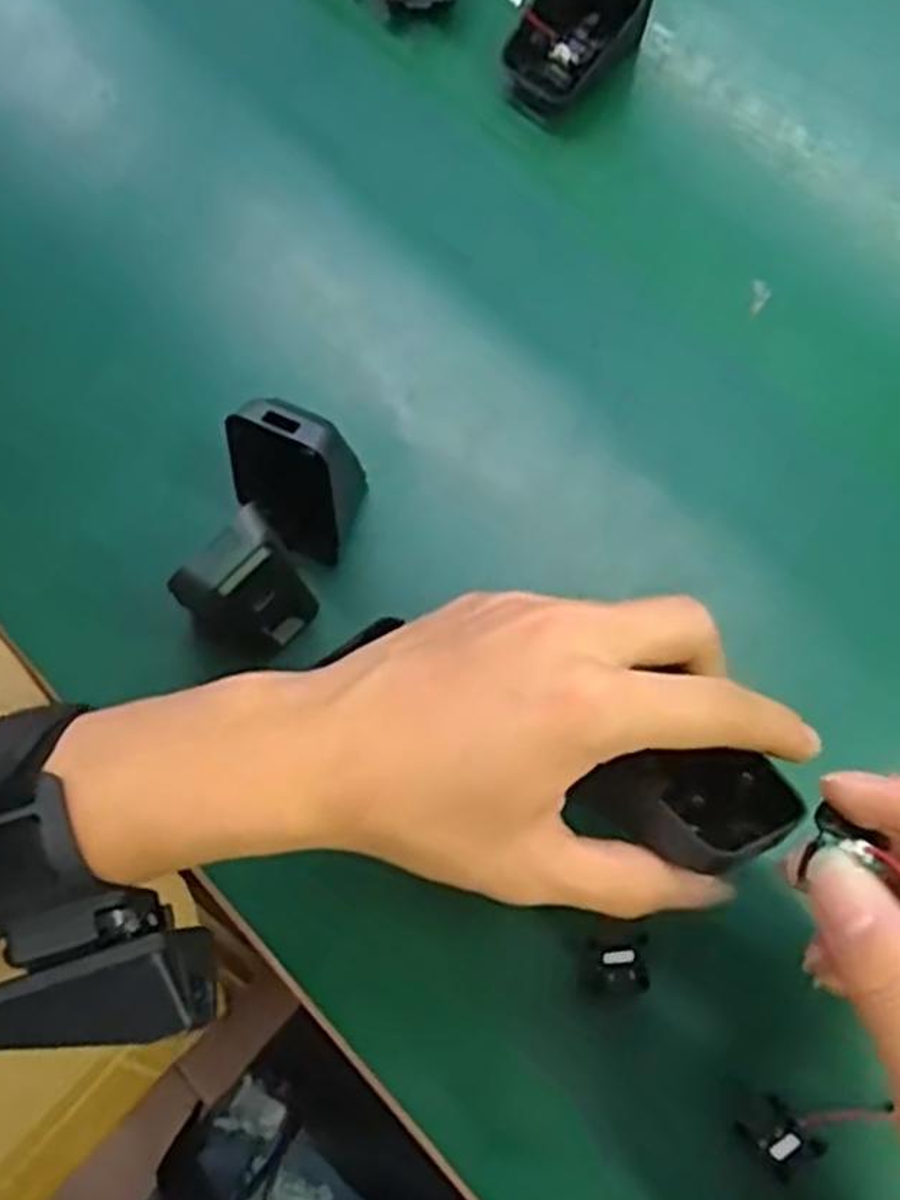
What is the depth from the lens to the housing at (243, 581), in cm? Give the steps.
Edges: (207, 543), (286, 646)
Actual size parallel to the image plane ≈ 4.7 cm
Apparent size = sqrt((286 - 207)^2 + (646 - 543)^2) = 130 px
Focal length ≈ 990 px
Depth = focal length * actual size / apparent size = 990 * 4.7 / 130 = 35.8 cm
